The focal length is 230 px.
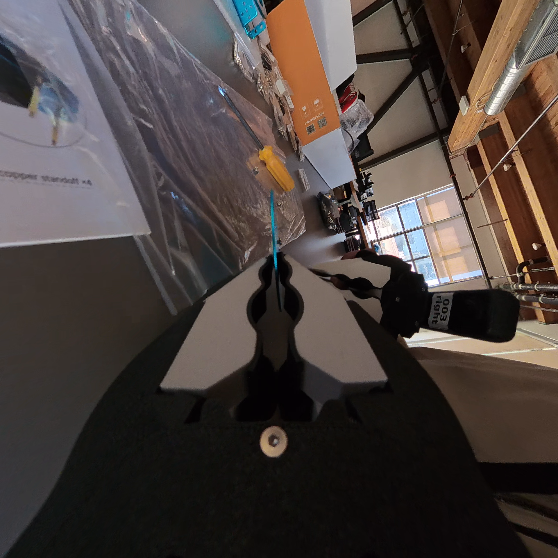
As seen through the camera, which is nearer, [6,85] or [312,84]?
[6,85]

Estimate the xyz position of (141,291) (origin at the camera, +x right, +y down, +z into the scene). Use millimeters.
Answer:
(-61, 5, 104)

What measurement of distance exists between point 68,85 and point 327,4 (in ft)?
3.364

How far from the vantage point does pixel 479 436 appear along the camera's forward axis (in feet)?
0.671

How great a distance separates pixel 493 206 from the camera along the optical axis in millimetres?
4935

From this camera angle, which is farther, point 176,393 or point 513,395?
point 513,395

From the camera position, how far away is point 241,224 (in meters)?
0.196

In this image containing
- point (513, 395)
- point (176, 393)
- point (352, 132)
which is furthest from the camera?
point (352, 132)

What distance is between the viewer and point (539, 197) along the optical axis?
11.713 feet

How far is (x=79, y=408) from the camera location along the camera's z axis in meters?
0.075

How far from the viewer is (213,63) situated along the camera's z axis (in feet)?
0.740

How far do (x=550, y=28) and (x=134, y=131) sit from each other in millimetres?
4172

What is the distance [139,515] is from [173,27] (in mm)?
277

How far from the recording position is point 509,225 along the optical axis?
4.515 m

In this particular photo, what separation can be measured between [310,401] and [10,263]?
0.629 ft

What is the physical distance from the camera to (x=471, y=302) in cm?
21.3

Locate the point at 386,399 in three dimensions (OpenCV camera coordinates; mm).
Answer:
(28, 32, 62)
